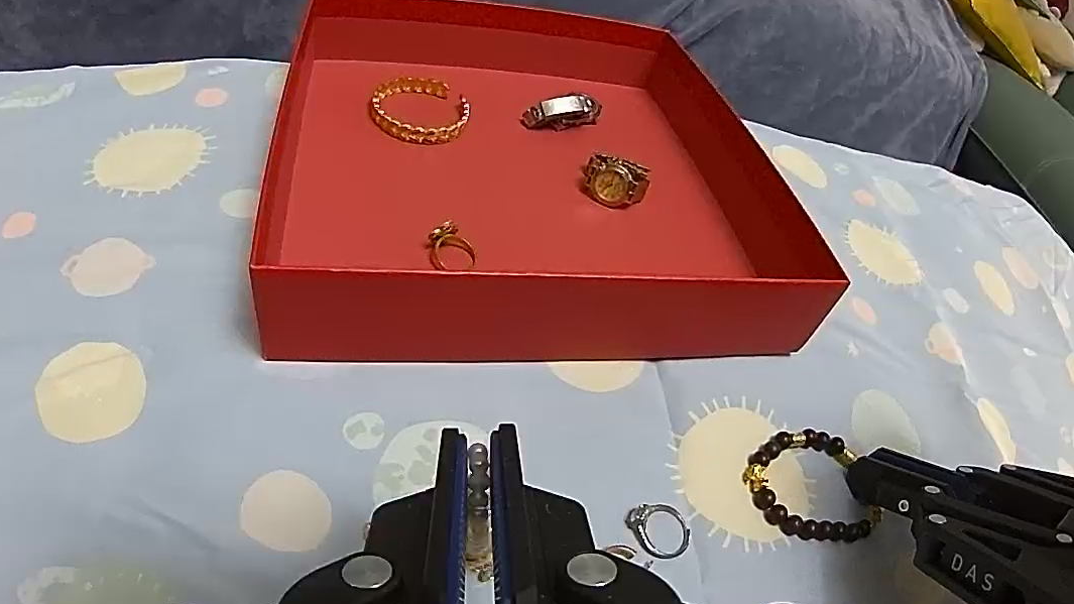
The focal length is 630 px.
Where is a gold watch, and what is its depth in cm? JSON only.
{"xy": [615, 183], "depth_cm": 31.3}
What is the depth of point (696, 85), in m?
0.35
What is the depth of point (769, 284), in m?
0.23
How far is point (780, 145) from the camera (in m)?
0.42
